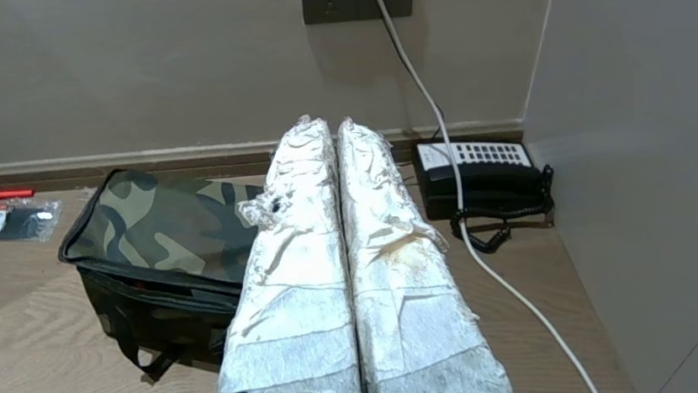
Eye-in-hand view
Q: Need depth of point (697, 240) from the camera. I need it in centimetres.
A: 63 centimeters
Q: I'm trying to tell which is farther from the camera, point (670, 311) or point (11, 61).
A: point (11, 61)
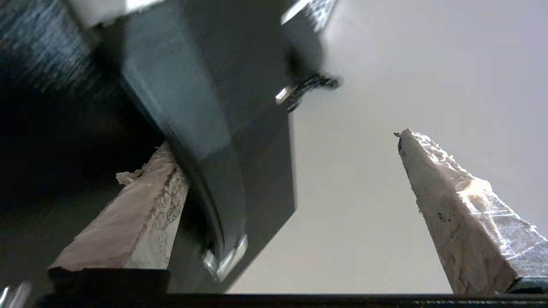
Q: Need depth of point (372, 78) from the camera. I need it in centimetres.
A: 37 centimeters
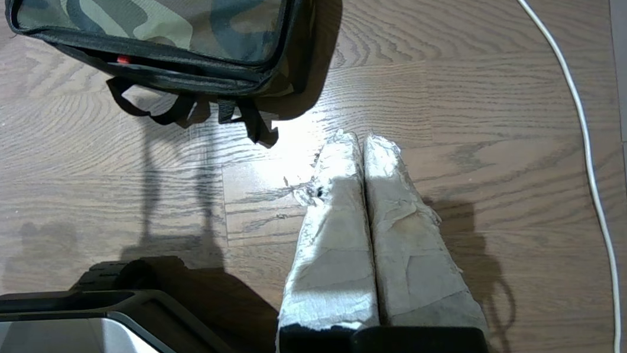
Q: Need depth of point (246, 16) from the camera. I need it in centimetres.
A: 42 centimeters
